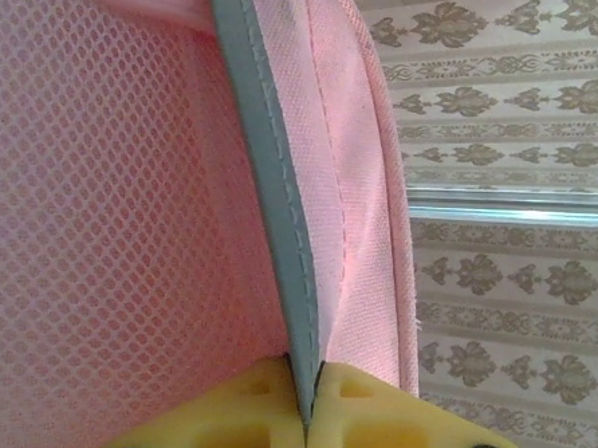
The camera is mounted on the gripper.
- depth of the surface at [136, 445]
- 66mm
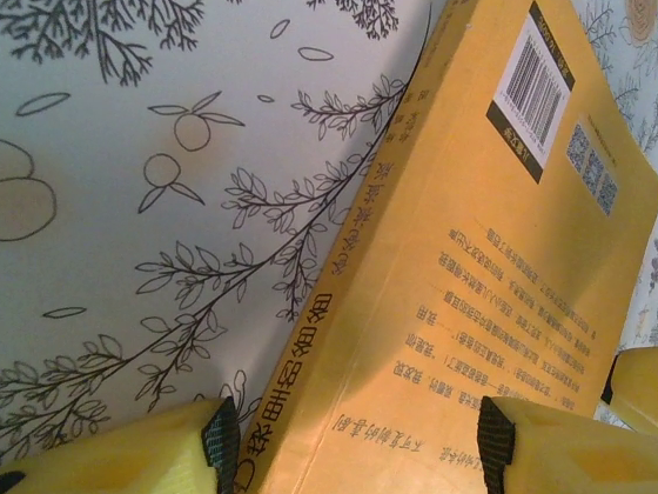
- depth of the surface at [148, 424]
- 80mm
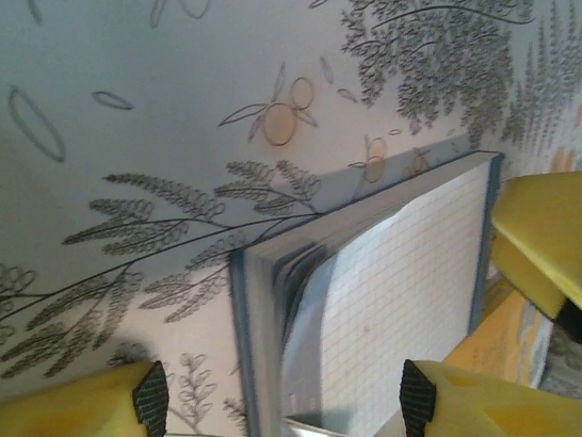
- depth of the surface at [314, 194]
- 122mm
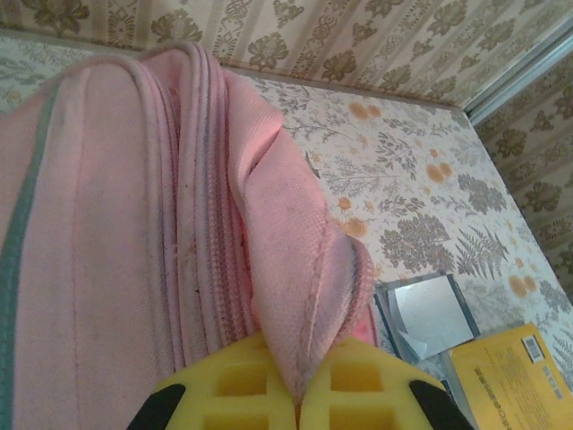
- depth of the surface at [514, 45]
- 694mm
